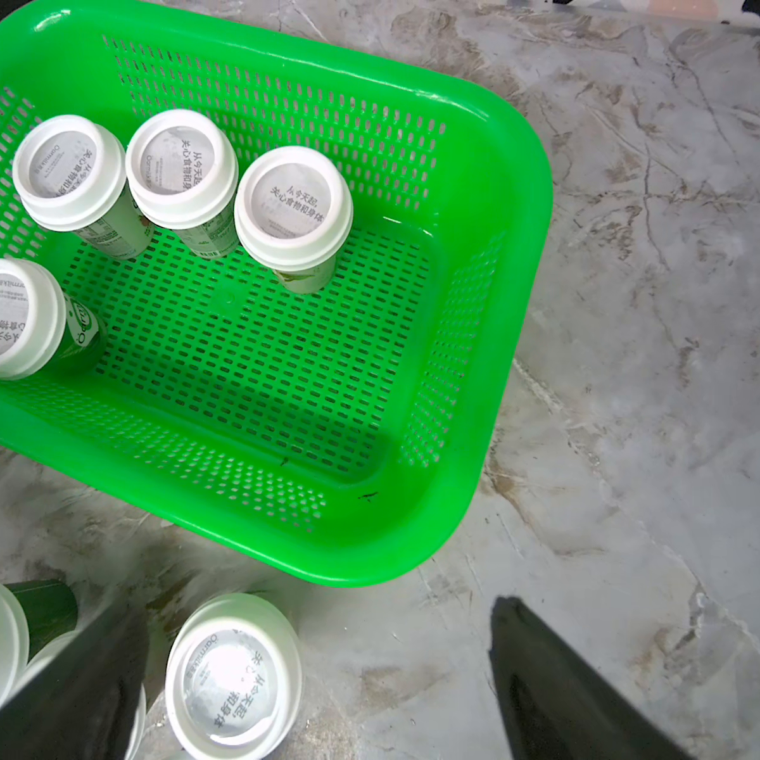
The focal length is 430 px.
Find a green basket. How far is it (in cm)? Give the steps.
Pixel: (525, 210)
Edges: (113, 496), (312, 41)
Apparent size = sqrt((312 - 113)^2 + (496 - 41)^2) = 497 px
Physical size ≈ 26.8 cm
Distance = focal length * physical size / apparent size = 430 * 26.8 / 497 = 23.2 cm
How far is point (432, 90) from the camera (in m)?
0.245
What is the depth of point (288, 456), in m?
0.303
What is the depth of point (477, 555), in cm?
28.4
